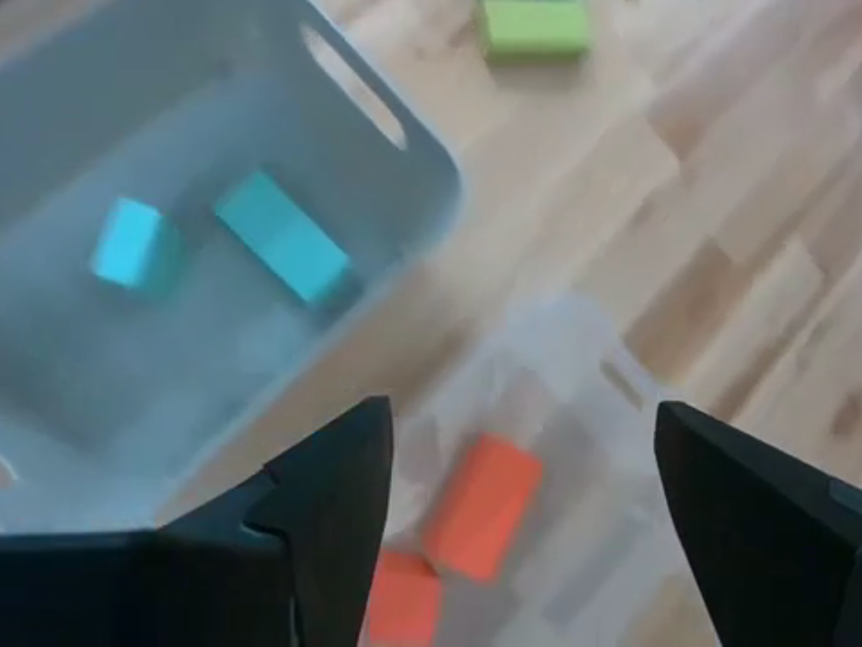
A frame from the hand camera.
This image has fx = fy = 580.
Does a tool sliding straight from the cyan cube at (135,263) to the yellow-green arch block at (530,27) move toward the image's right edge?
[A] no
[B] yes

[B]

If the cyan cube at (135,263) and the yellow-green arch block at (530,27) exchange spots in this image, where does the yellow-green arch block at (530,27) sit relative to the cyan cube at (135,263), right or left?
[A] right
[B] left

[B]

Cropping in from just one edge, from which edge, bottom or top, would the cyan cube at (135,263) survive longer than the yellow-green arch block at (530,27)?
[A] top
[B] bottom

[A]

